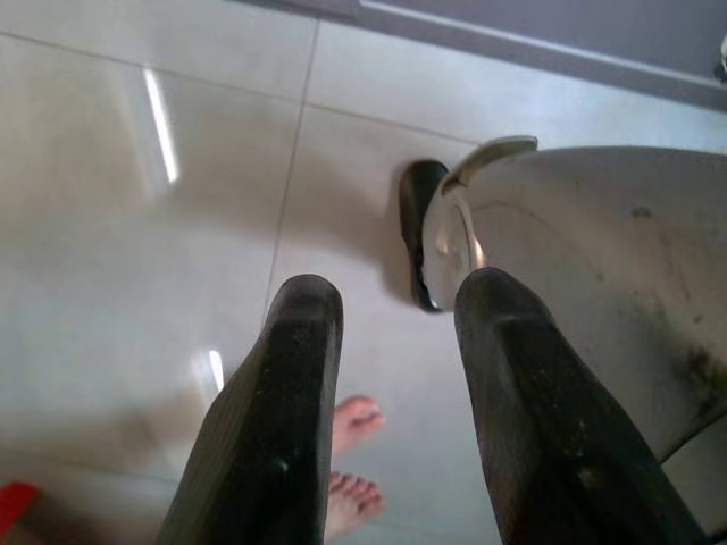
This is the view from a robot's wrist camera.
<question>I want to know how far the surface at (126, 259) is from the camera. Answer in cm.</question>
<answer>60.7 centimeters.</answer>
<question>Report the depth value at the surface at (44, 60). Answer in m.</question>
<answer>0.550 meters.</answer>
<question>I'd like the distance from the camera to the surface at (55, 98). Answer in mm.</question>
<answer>558 millimeters.</answer>
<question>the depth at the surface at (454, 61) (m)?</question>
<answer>0.546 meters.</answer>
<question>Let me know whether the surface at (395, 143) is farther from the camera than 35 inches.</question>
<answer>No.</answer>
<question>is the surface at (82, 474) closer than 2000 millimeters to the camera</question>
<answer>Yes.</answer>
